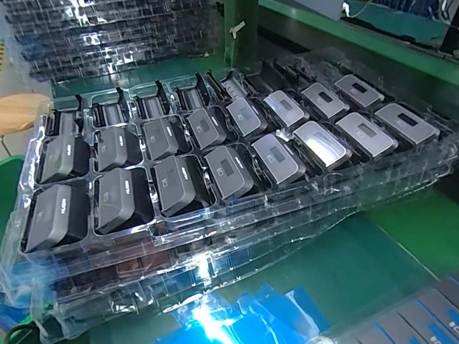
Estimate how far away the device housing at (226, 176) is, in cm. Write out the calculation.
Edge pixels: (219, 146), (240, 196)
Physical span ≈ 5.8 cm
Apparent span = √((240 − 219)² + (196 − 146)²) = 54 px
Focal length ≈ 300 px
Distance from the camera = focal length × physical span / apparent span = 300 × 5.8 / 54 = 32.2 cm
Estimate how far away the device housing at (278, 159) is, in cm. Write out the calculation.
Edge pixels: (264, 135), (294, 181)
Physical span ≈ 6.1 cm
Apparent span = √((294 − 264)² + (181 − 135)²) = 55 px
Distance from the camera = focal length × physical span / apparent span = 300 × 6.1 / 55 = 33.3 cm
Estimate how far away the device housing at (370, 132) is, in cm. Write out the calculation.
Edge pixels: (343, 117), (387, 152)
Physical span ≈ 6.7 cm
Apparent span = √((387 − 343)² + (152 − 117)²) = 56 px
Distance from the camera = focal length × physical span / apparent span = 300 × 6.7 / 56 = 35.9 cm
